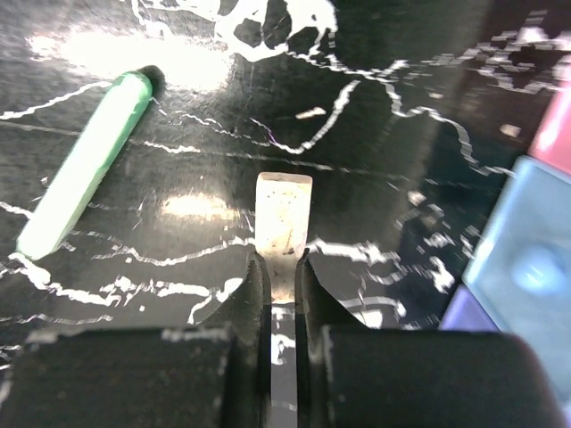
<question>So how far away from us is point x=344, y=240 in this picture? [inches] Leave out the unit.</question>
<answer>6.9</answer>
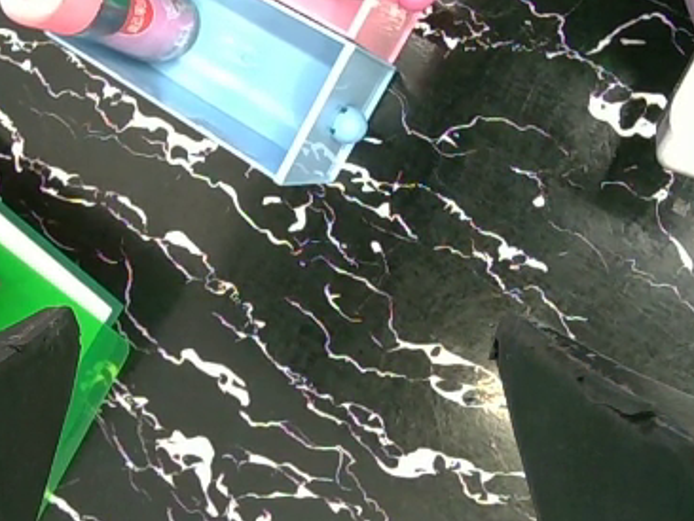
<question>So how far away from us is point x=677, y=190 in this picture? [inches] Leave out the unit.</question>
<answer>14.7</answer>
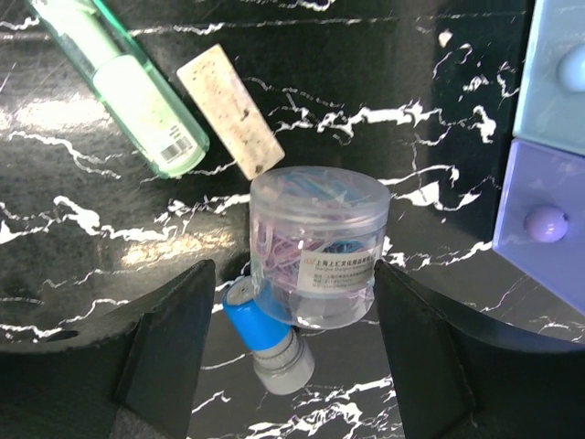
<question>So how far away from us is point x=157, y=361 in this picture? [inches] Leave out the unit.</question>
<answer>3.5</answer>
